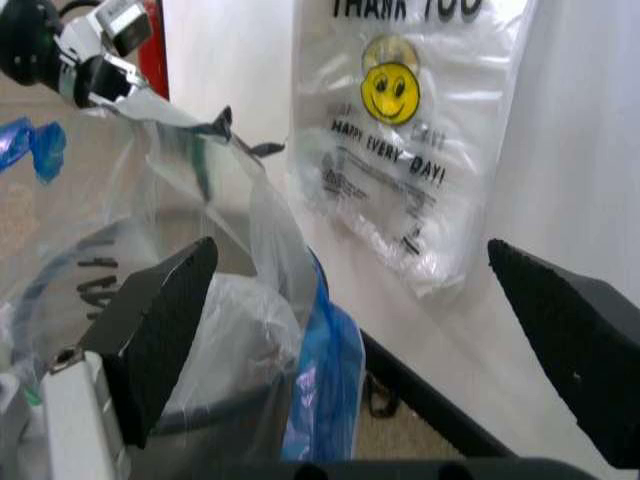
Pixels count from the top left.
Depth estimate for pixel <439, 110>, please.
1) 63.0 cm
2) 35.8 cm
2
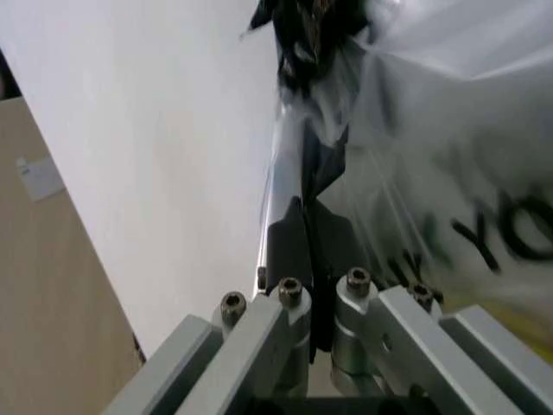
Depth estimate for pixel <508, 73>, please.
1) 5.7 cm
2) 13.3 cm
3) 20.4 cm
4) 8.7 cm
2
